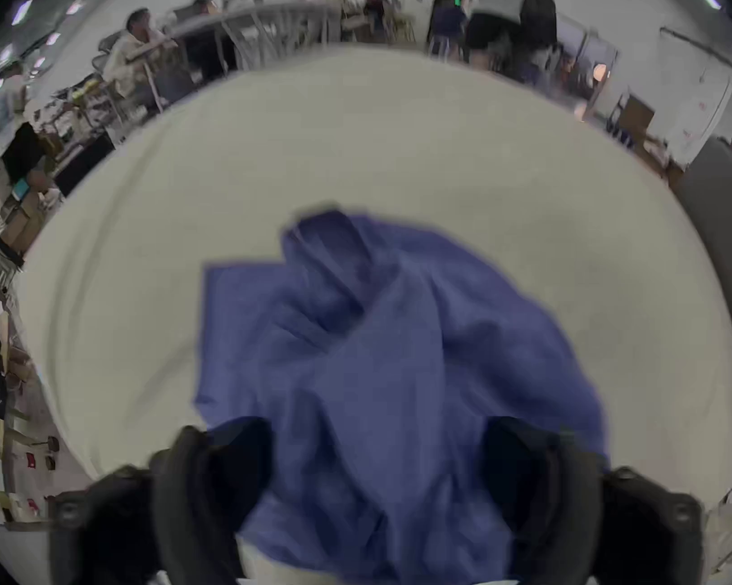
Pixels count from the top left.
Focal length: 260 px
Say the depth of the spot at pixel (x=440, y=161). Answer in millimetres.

The depth is 247 mm.

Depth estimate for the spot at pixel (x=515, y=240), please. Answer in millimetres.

207 mm or so.

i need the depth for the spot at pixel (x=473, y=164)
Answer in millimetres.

The depth is 250 mm.

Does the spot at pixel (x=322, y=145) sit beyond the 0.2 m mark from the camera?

yes

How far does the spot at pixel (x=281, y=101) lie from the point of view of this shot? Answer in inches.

That's 11.9 in.

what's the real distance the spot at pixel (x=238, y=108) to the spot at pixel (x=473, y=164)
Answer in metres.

My estimate is 0.349 m.

